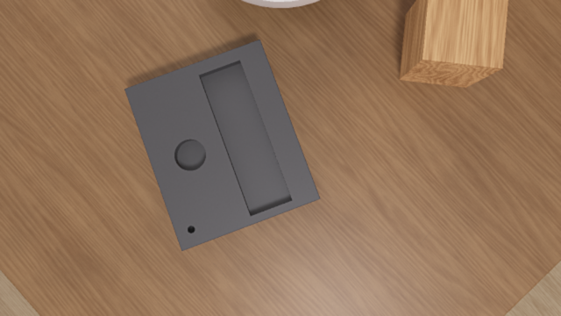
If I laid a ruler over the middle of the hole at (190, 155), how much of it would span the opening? 21 mm
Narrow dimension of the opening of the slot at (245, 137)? 30 mm
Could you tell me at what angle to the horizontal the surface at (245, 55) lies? 0 degrees
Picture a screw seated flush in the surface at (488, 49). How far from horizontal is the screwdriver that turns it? 90 degrees
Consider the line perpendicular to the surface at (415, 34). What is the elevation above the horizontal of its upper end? 0 degrees
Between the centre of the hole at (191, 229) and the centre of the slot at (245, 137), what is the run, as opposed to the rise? 71 mm
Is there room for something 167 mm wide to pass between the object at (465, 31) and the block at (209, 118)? Nope
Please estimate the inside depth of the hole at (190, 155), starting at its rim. 8 mm
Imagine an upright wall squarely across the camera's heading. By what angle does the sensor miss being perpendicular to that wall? 4 degrees
